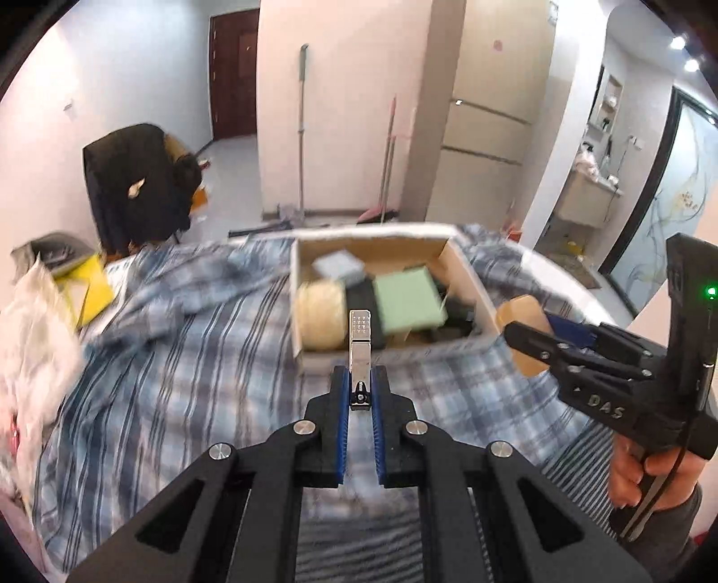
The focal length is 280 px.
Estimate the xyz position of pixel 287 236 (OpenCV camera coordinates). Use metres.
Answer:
(-0.120, -0.112, 0.446)

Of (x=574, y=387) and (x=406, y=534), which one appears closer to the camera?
(x=574, y=387)

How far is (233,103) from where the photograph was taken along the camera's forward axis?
2.92 m

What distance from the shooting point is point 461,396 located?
284 millimetres

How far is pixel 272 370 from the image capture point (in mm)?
285

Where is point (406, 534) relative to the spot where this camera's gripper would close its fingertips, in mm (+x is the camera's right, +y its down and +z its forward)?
(39, 156, 34)

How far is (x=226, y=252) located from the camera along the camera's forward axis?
0.38m

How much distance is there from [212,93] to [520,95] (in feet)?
13.25

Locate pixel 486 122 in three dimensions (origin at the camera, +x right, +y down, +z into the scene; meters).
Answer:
(0.607, -0.861, 1.008)

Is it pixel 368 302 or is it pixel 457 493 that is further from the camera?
pixel 368 302

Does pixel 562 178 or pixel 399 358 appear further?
pixel 562 178

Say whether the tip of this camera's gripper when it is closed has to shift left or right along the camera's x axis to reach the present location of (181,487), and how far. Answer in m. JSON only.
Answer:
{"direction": "left", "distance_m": 0.046}

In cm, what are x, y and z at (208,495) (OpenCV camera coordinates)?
(-3.7, 4.7, 4.7)

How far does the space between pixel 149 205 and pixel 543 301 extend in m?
1.53

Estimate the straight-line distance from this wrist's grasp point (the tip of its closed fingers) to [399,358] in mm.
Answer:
166

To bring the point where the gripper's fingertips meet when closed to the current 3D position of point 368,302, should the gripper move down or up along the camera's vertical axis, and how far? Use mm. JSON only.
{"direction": "up", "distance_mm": 35}

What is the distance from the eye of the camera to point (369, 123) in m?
1.39

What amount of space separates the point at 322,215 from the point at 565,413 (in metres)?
1.81

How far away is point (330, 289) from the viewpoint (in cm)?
27.3

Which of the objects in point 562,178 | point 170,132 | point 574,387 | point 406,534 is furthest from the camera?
point 170,132

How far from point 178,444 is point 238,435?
70 millimetres

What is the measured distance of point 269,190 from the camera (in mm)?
1634

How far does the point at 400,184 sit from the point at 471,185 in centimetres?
56.3

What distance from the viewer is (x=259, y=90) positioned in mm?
1139

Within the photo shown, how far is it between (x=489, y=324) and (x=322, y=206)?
1652 millimetres

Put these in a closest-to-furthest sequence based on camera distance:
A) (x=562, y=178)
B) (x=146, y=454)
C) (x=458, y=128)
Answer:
(x=146, y=454) < (x=458, y=128) < (x=562, y=178)

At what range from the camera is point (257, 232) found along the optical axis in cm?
168.2
